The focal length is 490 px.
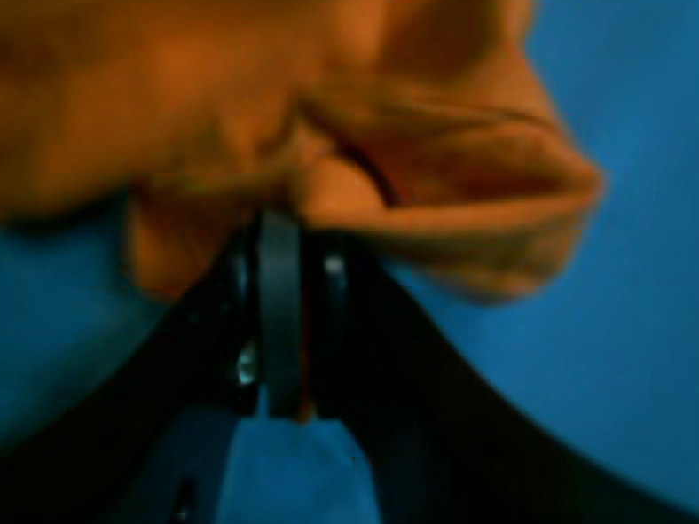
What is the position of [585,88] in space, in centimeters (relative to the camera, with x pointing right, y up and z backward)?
(8.1, 6.1, -17.9)

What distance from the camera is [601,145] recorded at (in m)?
0.176

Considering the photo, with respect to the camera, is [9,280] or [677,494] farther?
[9,280]

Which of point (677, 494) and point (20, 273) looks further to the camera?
point (20, 273)

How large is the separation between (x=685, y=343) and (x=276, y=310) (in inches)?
5.48

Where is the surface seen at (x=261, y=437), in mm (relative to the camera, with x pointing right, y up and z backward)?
(-31, -61, -167)

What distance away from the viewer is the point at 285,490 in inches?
6.42

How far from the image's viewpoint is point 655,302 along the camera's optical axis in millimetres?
167

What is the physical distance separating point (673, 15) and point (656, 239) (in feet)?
0.260

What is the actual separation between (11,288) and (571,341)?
0.716ft

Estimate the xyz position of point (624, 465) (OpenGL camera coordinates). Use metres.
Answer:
(0.084, -0.063, -0.158)

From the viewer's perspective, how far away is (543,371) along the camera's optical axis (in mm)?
166

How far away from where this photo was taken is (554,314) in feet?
0.555

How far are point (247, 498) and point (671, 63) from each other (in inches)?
8.18

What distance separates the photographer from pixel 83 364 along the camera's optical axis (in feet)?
0.603

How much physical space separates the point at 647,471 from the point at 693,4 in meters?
0.156

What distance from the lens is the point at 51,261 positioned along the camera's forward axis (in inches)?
7.64

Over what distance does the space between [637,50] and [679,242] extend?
0.223 ft

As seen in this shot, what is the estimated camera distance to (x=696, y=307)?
0.165 m

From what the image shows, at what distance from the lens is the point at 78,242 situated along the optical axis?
0.638 feet
